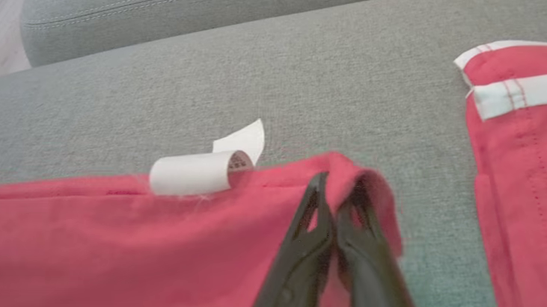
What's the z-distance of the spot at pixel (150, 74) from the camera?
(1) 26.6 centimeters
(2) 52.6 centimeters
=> 1
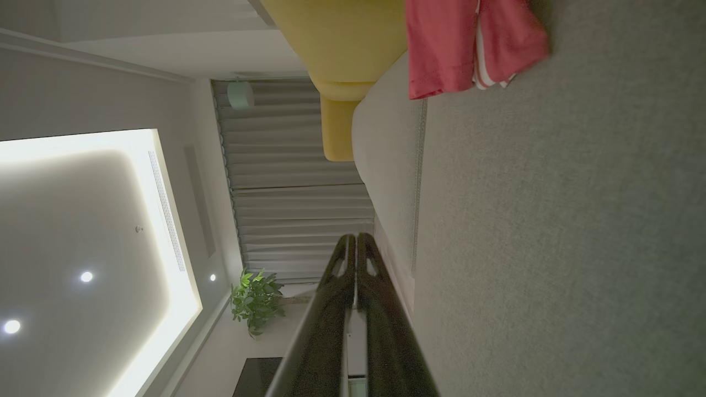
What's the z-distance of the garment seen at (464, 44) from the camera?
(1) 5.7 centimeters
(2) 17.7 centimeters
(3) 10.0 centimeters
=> 2
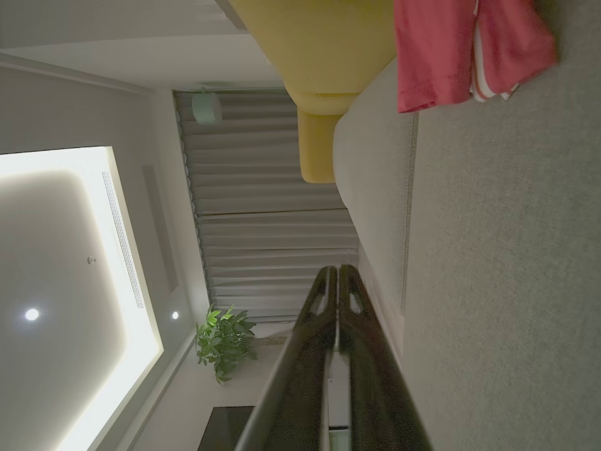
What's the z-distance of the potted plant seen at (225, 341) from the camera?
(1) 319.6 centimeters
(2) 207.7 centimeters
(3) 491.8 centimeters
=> 1
